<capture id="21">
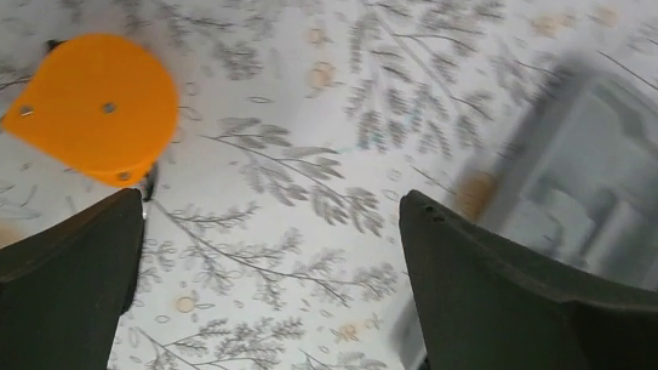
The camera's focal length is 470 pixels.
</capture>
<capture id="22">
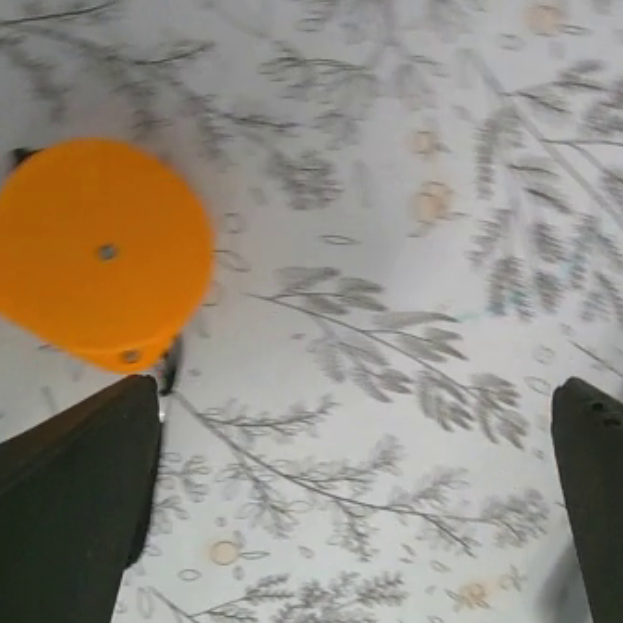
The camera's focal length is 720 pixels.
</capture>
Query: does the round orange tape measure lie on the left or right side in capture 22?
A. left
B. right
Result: A.
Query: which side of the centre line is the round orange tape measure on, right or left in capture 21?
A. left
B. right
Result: A.
